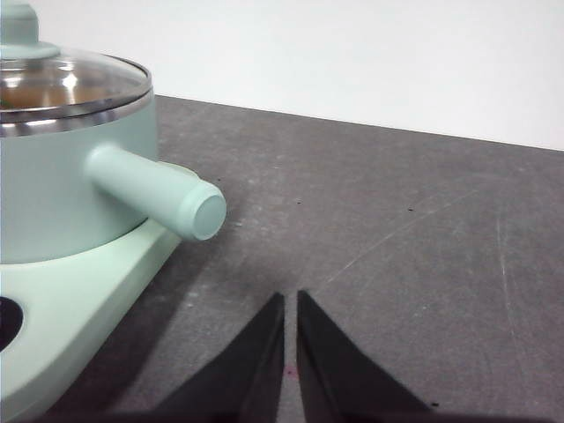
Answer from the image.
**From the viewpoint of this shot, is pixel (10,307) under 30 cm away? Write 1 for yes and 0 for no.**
1

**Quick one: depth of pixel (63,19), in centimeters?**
72.2 cm

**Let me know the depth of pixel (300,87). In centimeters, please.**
70.2 cm

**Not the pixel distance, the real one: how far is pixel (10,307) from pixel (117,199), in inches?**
3.2 in

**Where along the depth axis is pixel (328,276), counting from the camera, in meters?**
0.342 m

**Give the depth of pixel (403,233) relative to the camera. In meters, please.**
0.409 m

